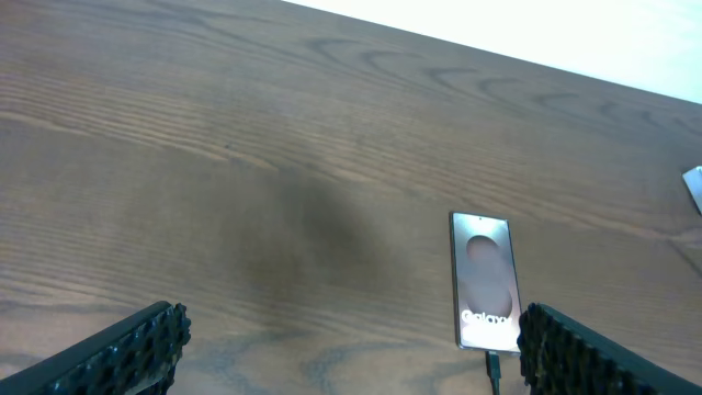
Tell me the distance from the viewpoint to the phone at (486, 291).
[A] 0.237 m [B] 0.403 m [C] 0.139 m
B

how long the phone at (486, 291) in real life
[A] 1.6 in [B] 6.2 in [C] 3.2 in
B

